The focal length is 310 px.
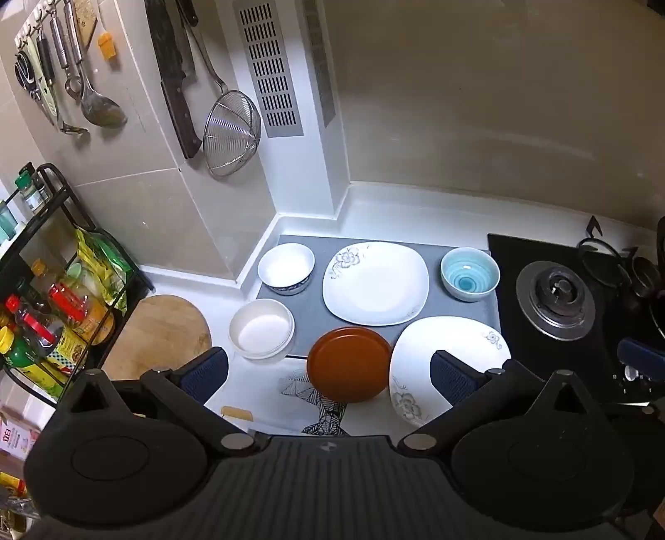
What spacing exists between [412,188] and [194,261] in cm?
54.7

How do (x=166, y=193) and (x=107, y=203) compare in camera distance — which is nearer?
(x=166, y=193)

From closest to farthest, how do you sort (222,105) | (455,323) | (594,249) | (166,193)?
(222,105)
(166,193)
(455,323)
(594,249)

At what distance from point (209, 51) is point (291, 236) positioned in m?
0.466

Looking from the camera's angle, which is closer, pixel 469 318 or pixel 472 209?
pixel 469 318

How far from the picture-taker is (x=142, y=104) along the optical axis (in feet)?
1.087

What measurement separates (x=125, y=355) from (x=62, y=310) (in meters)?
0.186

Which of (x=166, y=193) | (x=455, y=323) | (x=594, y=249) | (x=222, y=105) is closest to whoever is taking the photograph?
(x=222, y=105)

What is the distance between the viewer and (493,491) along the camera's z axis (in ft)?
0.137

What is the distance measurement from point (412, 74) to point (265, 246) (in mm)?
503

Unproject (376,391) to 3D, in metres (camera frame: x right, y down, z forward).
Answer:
(0.076, 0.184, 0.482)

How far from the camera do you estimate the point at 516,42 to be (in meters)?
0.396

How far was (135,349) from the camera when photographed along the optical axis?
1.962 feet

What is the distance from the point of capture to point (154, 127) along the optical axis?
361 millimetres

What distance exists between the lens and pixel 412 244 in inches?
27.23

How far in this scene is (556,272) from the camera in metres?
0.533

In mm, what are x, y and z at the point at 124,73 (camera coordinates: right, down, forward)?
(-284, -285, 289)

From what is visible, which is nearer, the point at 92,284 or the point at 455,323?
the point at 455,323

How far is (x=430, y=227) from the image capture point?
0.725 meters

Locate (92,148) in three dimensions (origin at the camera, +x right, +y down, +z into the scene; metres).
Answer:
(-0.440, -0.242, 0.416)

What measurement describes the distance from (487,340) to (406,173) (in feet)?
1.472

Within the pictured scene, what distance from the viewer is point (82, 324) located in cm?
52.6

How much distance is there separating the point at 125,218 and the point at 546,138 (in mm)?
953
